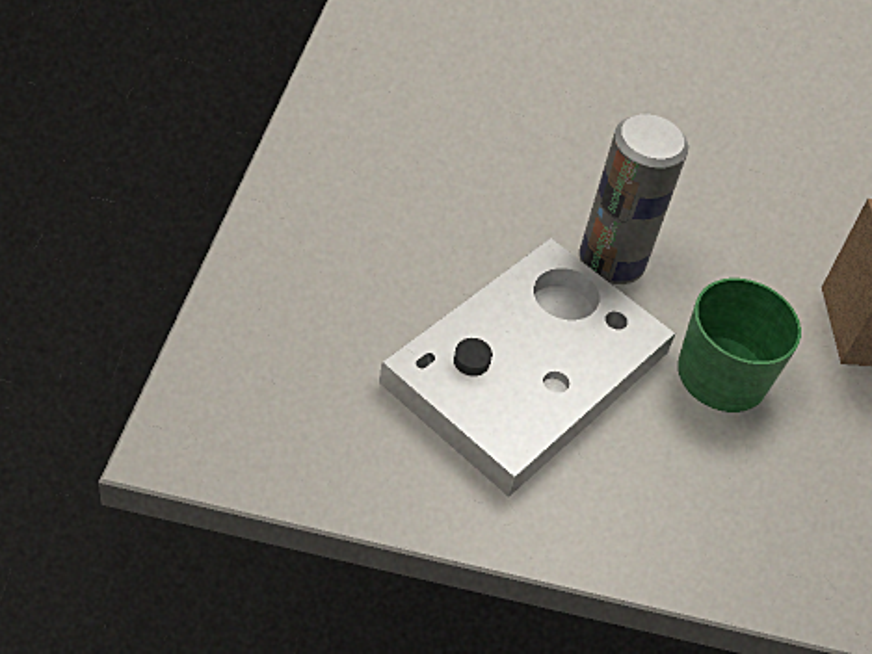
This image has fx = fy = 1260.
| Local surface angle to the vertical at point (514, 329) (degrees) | 90 degrees |
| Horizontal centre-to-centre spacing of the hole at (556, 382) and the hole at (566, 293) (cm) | 8 centimetres |
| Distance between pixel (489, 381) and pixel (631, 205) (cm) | 16 centimetres |
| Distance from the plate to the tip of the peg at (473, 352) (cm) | 1 centimetre |
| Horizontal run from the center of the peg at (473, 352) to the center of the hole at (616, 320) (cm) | 11 centimetres |
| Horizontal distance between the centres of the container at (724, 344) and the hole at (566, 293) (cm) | 13 centimetres |
